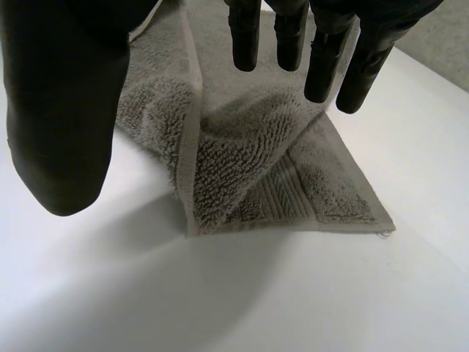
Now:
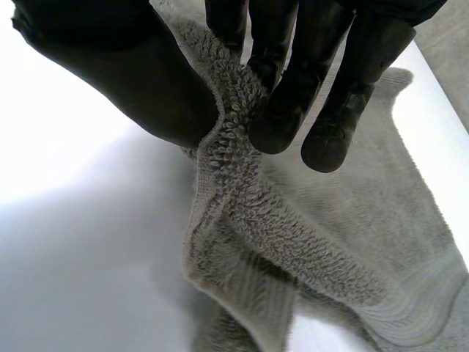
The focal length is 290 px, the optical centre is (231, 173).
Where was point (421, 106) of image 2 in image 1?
[397, 70]
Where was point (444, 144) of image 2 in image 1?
[433, 91]
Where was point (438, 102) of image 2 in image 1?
[407, 62]
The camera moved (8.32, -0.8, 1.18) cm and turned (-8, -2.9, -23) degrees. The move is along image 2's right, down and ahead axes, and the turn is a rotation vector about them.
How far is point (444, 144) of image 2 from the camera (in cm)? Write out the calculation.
Match in image 1: (433, 91)
Lens distortion: small
Without the rotation = (433, 91) rotated by (8, 2.9, 23) degrees = (488, 139)
Shift in x = 488 - 444 = 44 px
Pixels from centre = 488 - 231 = 257 px
Depth = (focal length * move right - pixels from centre * move ahead) / shift = (290 * 8.32 - 257 * 1.18) / 44 = (2412.8 - 303.26) / 44 = 2109.54 / 44 = 47.9 cm
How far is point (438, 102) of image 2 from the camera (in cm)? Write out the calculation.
Match in image 1: (407, 62)
Lens distortion: small
Without the rotation = (407, 62) rotated by (8, 2.9, 23) degrees = (477, 99)
Shift in x = 477 - 438 = 39 px
Pixels from centre = 477 - 231 = 246 px
Depth = (focal length * move right - pixels from centre * move ahead) / shift = (290 * 8.32 - 246 * 1.18) / 39 = (2412.8 - 290.28) / 39 = 2122.52 / 39 = 54.4 cm
